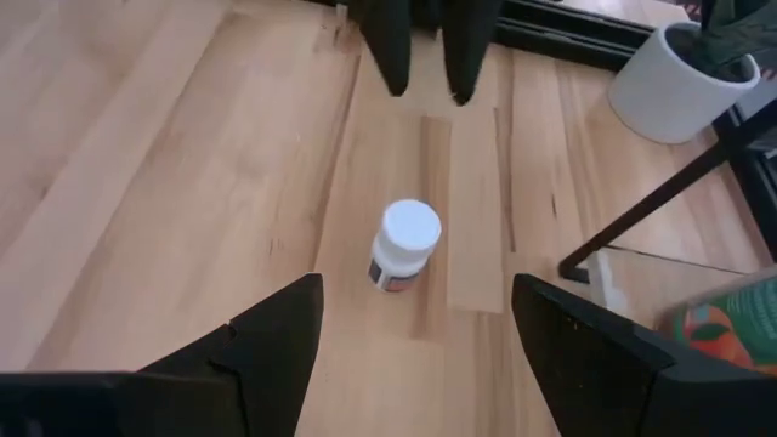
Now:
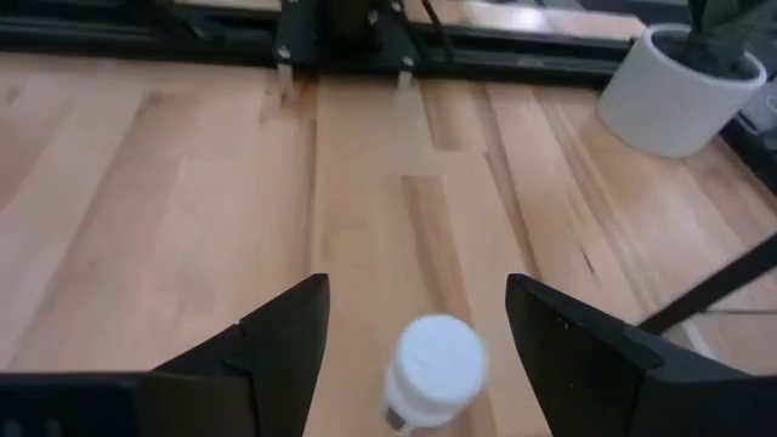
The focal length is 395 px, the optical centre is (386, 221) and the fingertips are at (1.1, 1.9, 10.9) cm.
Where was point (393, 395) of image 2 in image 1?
[376, 250]
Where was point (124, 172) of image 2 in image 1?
[205, 74]
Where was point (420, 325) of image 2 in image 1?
[402, 202]
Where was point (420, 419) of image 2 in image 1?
[393, 268]
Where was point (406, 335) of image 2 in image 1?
[390, 208]
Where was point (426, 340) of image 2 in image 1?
[404, 211]
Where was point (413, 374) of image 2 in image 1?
[390, 230]
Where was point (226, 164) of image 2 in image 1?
[283, 80]
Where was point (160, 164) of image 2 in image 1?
[232, 71]
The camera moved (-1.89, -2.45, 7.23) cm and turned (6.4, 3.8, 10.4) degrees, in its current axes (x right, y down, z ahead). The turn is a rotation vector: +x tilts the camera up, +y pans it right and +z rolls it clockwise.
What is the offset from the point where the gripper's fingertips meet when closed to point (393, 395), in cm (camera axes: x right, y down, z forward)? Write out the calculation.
Same point in image 1: (376, 250)
Lens distortion: small
Corrected for the turn = (376, 250) rotated by (-6.4, -3.8, -10.4) degrees = (359, 299)
Disparity in y = 299 - 395 = -96 px
Pixels from centre = 299 - 221 = 78 px
Depth = (focal length × move down - pixels from centre × move ahead) / disparity = (395 × (-2.45) - 78 × 7.23) / (-96) = (-967.75 - 563.94) / (-96) = -1531.69 / (-96) = 16.0 cm
Right of the camera = (x - centre x) × depth / focal length = (393 - 386) × 16.0 / 395 = 0.3 cm
Down from the camera = (y - centre y) × depth / focal length = (395 - 221) × 16.0 / 395 = 7.0 cm
From the fingertips = (right, down, depth) - fingertips = (0.3, 7.0, 16.0) - (1.1, 1.9, 10.9) = (-0.8, 5.1, 5.1) cm
Is that point where the fingertips would close? no
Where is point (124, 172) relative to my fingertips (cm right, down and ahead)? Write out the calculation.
Same point in image 1: (205, 74)
Lens distortion: small
Corrected for the turn = (205, 74) rotated by (-6.4, -3.8, -10.4) degrees = (158, 155)
Disparity in x = 158 - 124 = 34 px
Pixels from centre = 158 - 386 = -228 px
Depth = (focal length × move right - pixels from centre × move ahead) / disparity = (395 × (-1.89) - (-228) × 7.23) / 34 = (-746.55 - (-1648.44)) / 34 = 901.89 / 34 = 26.5 cm
Right of the camera ≈ -17.7 cm
Down from the camera ≈ -3.3 cm
From the fingertips = (right, down, depth) - fingertips = (-17.7, -3.3, 26.5) - (1.1, 1.9, 10.9) = (-18.8, -5.2, 15.6) cm
Is that point where the fingertips would close? no
